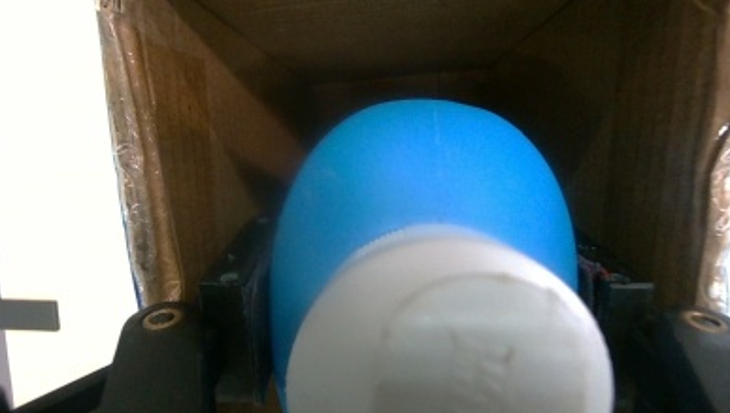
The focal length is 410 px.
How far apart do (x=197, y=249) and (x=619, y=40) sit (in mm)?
97

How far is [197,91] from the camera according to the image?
8.8 cm

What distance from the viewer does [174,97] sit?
79 mm

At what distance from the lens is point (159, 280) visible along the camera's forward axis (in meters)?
0.068

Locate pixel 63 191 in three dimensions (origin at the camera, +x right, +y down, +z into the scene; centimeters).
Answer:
(-19.2, -1.0, 25.8)

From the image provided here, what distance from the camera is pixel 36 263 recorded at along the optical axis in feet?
0.871

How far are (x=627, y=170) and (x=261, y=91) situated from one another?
9.3cm

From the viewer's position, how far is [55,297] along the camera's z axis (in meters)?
0.267

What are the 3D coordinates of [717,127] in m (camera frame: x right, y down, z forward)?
(0.055, -0.012, 0.063)

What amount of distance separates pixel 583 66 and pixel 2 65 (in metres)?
0.320

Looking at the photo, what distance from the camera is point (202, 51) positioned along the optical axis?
3.42 inches

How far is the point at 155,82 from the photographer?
7.3 cm

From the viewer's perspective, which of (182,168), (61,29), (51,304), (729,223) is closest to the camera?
(729,223)

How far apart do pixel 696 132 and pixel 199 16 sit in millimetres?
97

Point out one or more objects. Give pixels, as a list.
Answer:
- blue bottle [427, 219]

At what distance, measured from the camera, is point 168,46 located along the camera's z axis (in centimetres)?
7.7

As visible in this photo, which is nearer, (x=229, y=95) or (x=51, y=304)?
(x=229, y=95)

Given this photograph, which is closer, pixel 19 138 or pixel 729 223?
pixel 729 223
